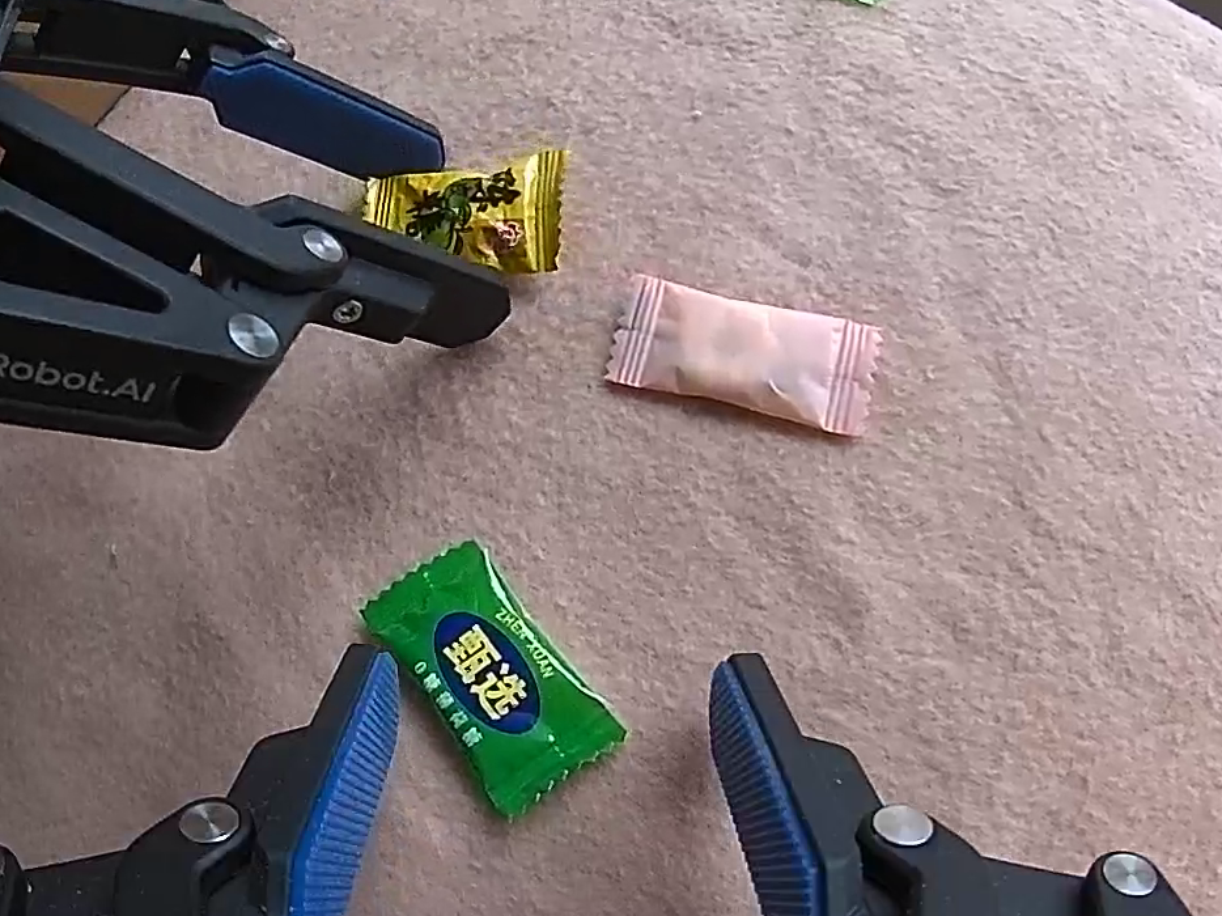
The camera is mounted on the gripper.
Find the true width of the glossy green candy located at <514, 703>. Answer in cm.
2.2 centimeters
what depth is the glossy green candy located at <514, 703> at
A. 6.6 centimeters
B. 9.3 centimeters
C. 18.4 centimeters
D. 13.1 centimeters
D
